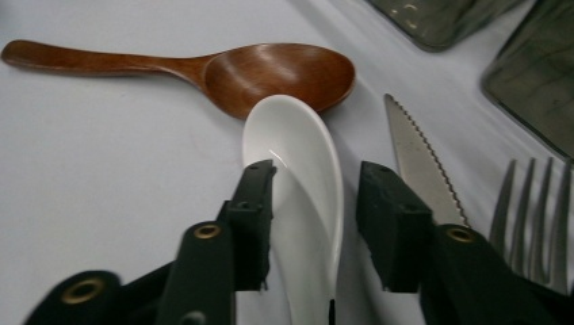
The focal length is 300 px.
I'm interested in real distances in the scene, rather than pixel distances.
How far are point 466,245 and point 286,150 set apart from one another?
53 millimetres

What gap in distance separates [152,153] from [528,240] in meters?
0.145

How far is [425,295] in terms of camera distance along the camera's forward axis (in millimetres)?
65

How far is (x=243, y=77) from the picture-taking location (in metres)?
0.121

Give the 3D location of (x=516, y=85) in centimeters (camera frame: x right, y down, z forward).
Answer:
(8.5, -2.9, 10.9)

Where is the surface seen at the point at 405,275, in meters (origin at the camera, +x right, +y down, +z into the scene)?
(0.028, 0.027, 0.069)

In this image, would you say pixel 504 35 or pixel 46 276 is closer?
pixel 46 276

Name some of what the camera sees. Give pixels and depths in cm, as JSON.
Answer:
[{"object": "serrated knife", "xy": [418, 163], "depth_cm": 11.1}]

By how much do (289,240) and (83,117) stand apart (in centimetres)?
12.0

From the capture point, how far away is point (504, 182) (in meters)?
0.106

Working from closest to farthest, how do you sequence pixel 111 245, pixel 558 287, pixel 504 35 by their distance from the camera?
1. pixel 558 287
2. pixel 111 245
3. pixel 504 35

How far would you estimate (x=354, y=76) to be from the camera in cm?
11.0

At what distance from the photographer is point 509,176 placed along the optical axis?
4.17 inches

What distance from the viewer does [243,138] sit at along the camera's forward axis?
0.125 m

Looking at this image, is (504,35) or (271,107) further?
(504,35)

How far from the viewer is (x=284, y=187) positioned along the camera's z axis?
0.093 metres

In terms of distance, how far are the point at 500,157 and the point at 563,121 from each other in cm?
2.2

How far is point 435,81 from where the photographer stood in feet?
0.414
